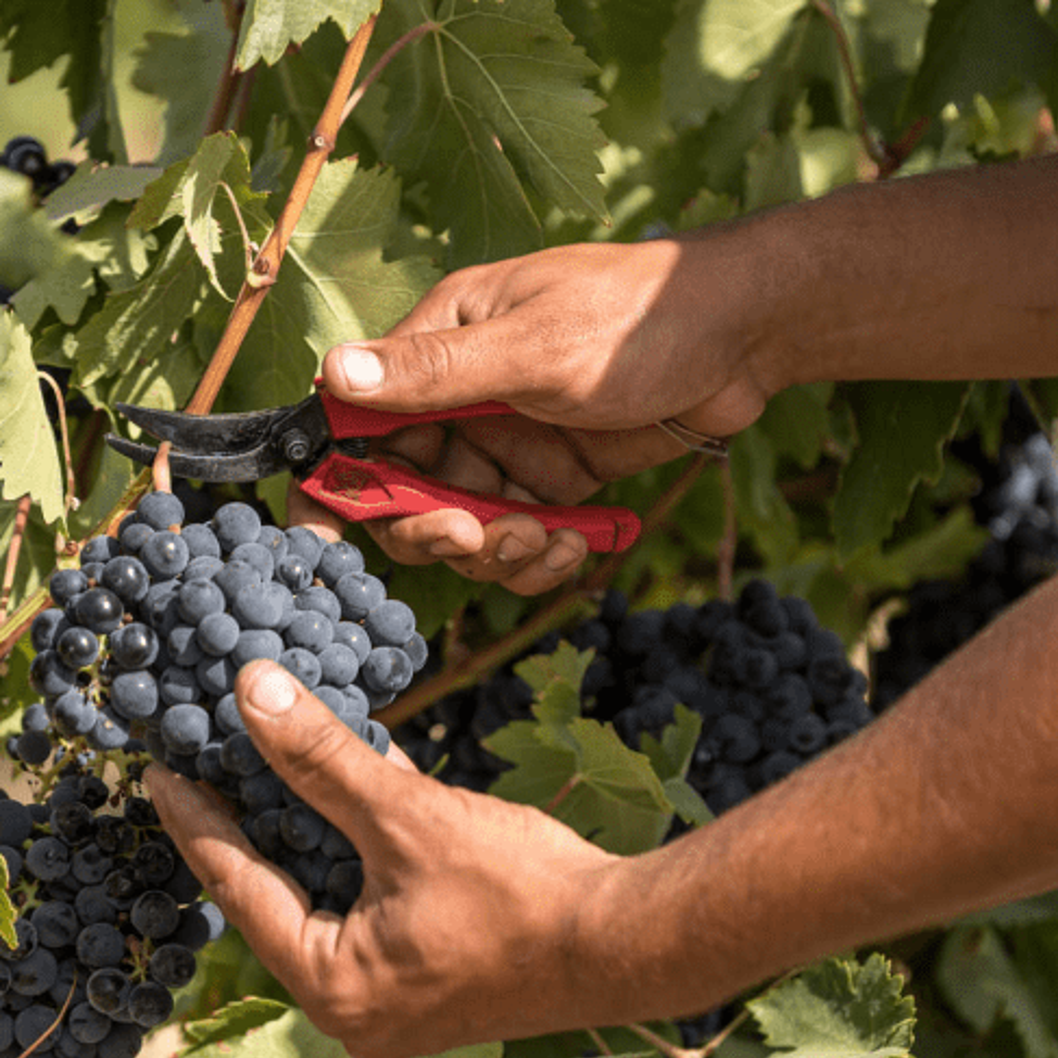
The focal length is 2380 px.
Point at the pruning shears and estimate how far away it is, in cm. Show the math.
Pixel: (346, 463)
Endpoints: (120, 411), (637, 520)
Size in pixels = sqrt((637 - 120)^2 + (520 - 411)^2) = 528 px
Real size ≈ 18.6 cm
Distance from the camera = focal length * real size / size in pixels = 2380 * 18.6 / 528 = 83.8 cm
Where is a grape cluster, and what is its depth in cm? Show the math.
Pixel: (670, 668)
Endpoints: (396, 733), (857, 672)
Size in pixels = sqrt((857 - 396)^2 + (733 - 672)^2) = 465 px
Real size ≈ 19.3 cm
Distance from the camera = focal length * real size / size in pixels = 2380 * 19.3 / 465 = 98.8 cm
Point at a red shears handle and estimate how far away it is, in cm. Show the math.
Pixel: (426, 494)
Endpoints: (331, 455), (639, 529)
Size in pixels = sqrt((639 - 331)^2 + (529 - 455)^2) = 317 px
Real size ≈ 11.4 cm
Distance from the camera = focal length * real size / size in pixels = 2380 * 11.4 / 317 = 85.6 cm
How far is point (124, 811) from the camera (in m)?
0.812
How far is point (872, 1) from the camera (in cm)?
110.6
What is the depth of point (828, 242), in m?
0.931
